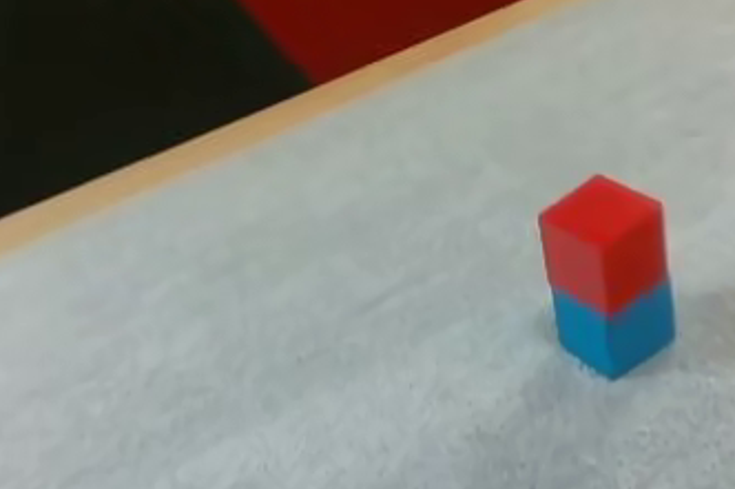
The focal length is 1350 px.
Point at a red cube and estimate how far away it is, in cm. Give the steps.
Location: (603, 235)
Edges: (549, 282), (661, 207)
Size in pixels = √((661 - 549)² + (282 - 207)²) = 135 px
Physical size ≈ 6.2 cm
Depth = focal length × physical size / size in pixels = 1350 × 6.2 / 135 = 62.0 cm
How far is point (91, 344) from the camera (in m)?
0.70
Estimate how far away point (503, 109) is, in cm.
81.9
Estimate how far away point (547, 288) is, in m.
0.67
